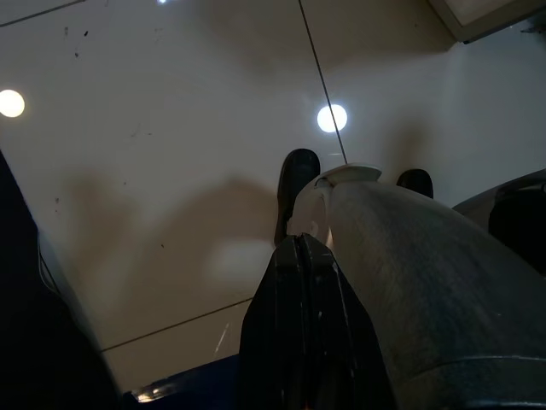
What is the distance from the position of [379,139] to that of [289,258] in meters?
0.58

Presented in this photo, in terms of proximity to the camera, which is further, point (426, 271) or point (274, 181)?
point (274, 181)

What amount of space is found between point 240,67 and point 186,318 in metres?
0.45

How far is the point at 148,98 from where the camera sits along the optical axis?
0.58 metres

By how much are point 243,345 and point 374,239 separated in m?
0.08

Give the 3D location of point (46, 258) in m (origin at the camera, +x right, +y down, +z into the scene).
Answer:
(-0.387, 0.091, 0.583)

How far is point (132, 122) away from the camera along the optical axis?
1.910 ft

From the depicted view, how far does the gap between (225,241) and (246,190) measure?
0.322 ft

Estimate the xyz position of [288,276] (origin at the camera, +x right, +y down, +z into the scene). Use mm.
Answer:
(3, 17, 84)

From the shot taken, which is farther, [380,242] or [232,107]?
[232,107]

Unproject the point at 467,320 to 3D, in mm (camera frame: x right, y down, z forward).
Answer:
(55, 33, 99)

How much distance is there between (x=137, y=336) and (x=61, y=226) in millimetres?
231

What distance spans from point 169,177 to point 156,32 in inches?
9.35

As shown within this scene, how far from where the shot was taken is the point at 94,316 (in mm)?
603

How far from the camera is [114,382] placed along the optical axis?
2.004 ft

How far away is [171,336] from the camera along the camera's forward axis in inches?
24.45

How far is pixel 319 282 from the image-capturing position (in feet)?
0.27

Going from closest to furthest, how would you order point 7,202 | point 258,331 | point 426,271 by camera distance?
point 258,331 < point 426,271 < point 7,202

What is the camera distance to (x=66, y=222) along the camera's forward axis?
0.58 meters

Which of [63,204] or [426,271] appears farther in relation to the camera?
[63,204]

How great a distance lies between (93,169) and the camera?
0.58 m

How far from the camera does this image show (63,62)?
1.845ft

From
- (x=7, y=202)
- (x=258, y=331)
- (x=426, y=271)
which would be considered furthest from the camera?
(x=7, y=202)
